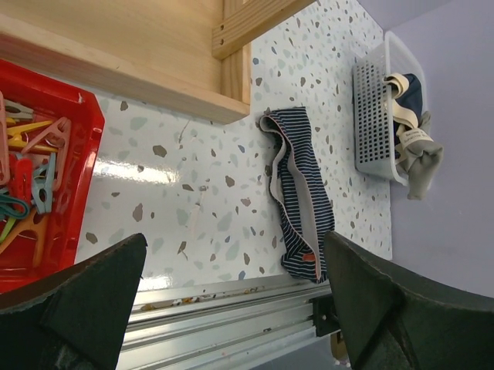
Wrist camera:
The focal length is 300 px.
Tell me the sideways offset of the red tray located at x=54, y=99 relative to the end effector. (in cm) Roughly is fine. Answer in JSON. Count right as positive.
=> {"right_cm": -17}
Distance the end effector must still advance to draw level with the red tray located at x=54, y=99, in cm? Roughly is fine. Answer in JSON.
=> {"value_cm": 15}
